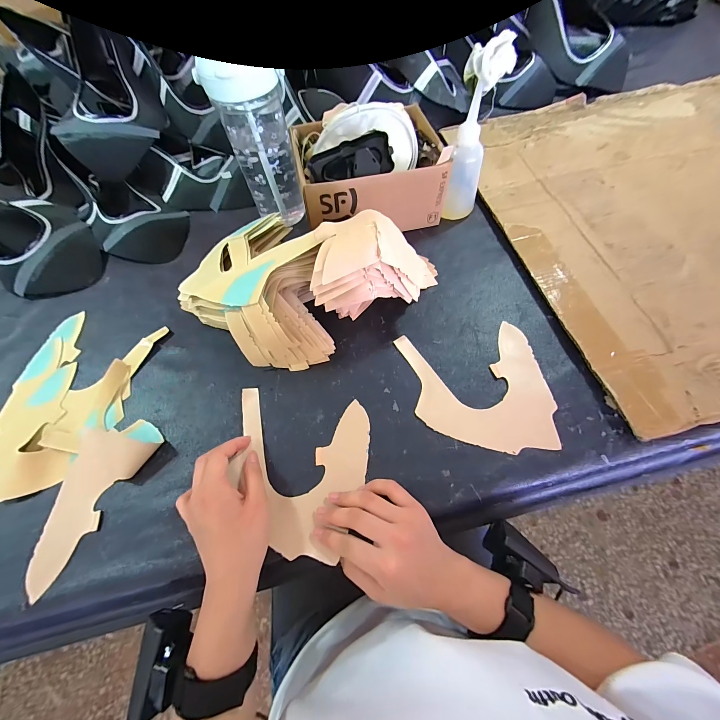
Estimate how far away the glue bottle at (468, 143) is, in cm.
41.3
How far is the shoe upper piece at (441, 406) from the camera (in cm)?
36.2
